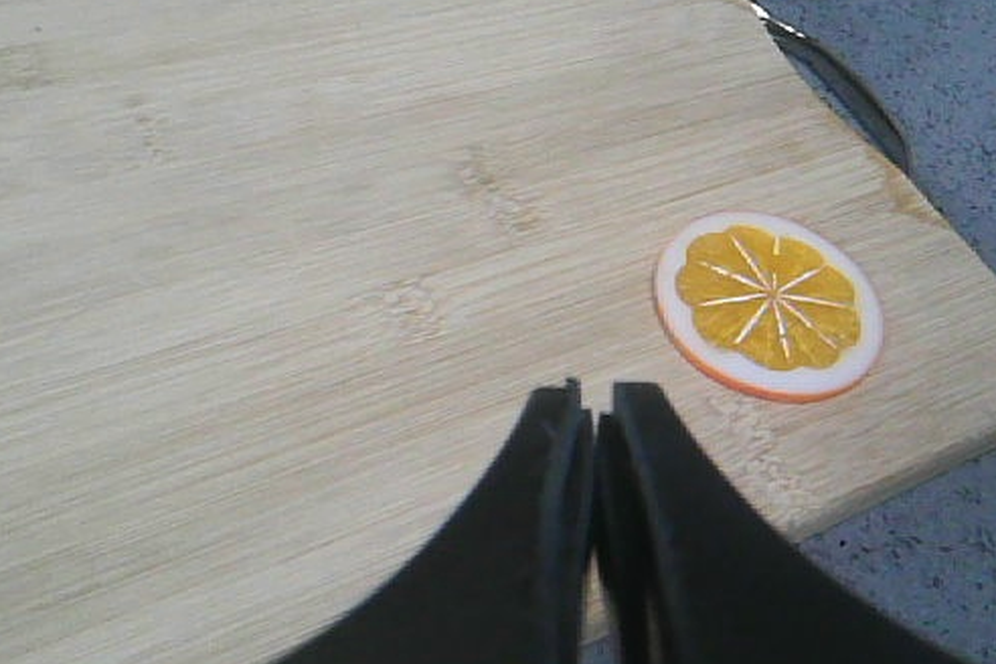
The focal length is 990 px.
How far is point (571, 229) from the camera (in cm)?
26.2
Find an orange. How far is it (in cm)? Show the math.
Position in the image: (766, 306)
Endpoints: (663, 254), (873, 359)
Apparent span = √((873 - 663)² + (359 - 254)²) = 235 px
True span ≈ 5.8 cm
Depth = focal length × true span / apparent span = 990 × 5.8 / 235 = 24.4 cm
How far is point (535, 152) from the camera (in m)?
0.279
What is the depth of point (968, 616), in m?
0.225
